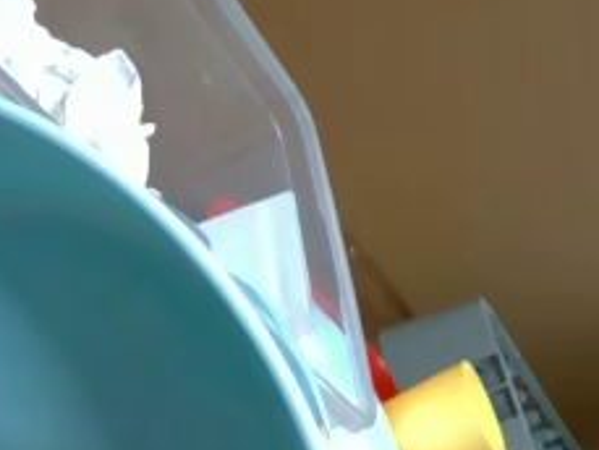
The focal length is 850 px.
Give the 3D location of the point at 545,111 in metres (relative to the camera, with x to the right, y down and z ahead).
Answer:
(0.215, -0.099, 0.728)

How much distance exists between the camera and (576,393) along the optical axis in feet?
3.64

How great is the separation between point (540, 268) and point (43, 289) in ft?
2.71

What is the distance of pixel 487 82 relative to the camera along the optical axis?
69.5 centimetres

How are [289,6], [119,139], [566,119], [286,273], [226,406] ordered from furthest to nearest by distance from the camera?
1. [566,119]
2. [289,6]
3. [286,273]
4. [119,139]
5. [226,406]

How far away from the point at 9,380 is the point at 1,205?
0.094 ft

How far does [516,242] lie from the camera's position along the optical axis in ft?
2.81

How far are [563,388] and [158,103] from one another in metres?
0.85

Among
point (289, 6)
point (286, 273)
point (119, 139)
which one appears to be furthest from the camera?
point (289, 6)

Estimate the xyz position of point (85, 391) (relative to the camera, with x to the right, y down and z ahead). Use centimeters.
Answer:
(-3.1, 2.4, 12.5)

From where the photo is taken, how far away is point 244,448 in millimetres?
112

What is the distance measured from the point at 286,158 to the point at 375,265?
0.47 metres

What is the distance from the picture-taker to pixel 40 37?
12.83 inches

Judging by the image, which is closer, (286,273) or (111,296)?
(111,296)

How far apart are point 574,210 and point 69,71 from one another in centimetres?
62.4

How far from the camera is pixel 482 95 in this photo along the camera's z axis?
27.73 inches

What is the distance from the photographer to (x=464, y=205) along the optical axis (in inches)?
31.74

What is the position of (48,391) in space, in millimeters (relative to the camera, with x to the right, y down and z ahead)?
(-37, 24, 127)

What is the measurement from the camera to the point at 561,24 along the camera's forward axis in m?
0.66

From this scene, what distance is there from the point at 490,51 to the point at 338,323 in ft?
1.35

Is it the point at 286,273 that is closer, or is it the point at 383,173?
the point at 286,273

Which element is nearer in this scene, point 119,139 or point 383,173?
point 119,139

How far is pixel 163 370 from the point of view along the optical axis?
0.385 feet
